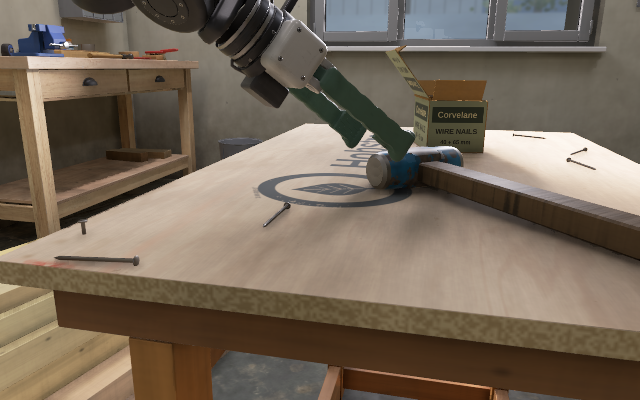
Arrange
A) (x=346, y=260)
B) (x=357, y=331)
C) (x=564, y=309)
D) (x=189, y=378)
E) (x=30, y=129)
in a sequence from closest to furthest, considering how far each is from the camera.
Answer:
(x=564, y=309)
(x=357, y=331)
(x=346, y=260)
(x=189, y=378)
(x=30, y=129)

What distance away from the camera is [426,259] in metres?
0.361

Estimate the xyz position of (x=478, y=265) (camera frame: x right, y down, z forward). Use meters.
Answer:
(0.113, 0.047, 0.351)

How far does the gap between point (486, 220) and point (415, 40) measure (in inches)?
118.82

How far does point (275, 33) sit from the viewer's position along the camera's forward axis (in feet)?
1.418

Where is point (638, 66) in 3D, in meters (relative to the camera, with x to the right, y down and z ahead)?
(1.895, -0.794, 2.920)

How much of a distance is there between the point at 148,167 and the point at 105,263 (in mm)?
2811

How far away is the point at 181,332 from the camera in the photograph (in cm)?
36.8

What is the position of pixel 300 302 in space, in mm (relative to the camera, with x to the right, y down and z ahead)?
(-12, 64, 305)

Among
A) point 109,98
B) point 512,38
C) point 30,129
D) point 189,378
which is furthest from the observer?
point 109,98

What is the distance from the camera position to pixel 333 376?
4.008ft

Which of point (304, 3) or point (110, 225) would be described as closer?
point (110, 225)

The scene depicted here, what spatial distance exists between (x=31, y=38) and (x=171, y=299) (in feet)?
7.023

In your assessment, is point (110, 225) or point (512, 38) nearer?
point (110, 225)

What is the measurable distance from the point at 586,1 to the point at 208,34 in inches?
126.85

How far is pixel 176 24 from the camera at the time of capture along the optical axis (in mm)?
419

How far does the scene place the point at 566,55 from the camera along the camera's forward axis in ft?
9.805

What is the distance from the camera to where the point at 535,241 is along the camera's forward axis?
40.1 cm

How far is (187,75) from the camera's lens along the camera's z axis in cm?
331.0

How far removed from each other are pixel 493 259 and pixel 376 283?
0.331 ft

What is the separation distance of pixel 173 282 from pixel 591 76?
3.289 metres

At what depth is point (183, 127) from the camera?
3.391 meters

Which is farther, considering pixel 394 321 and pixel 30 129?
pixel 30 129
